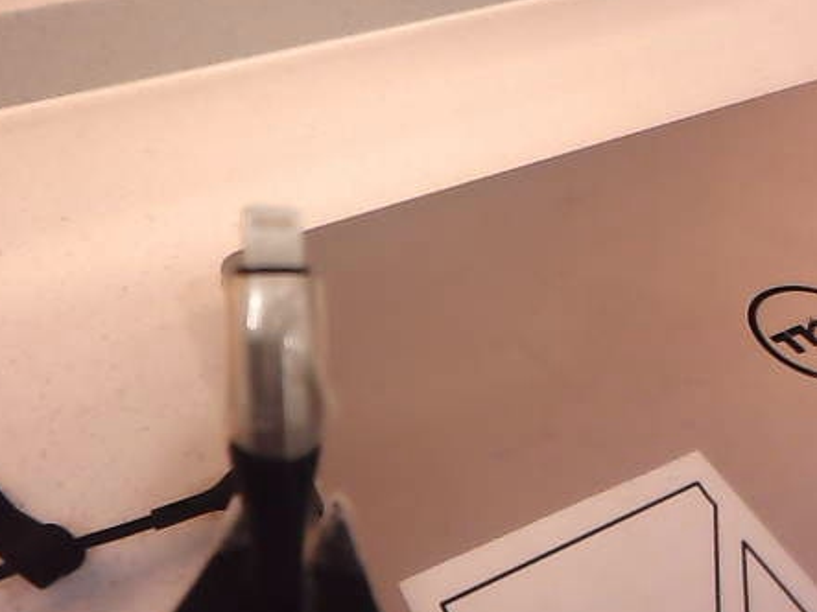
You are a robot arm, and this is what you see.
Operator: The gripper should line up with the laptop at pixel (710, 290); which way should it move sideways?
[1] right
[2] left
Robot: 1
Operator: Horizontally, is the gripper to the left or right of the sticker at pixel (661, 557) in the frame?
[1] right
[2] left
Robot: 2
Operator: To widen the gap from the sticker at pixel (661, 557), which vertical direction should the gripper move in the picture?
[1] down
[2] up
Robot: 2
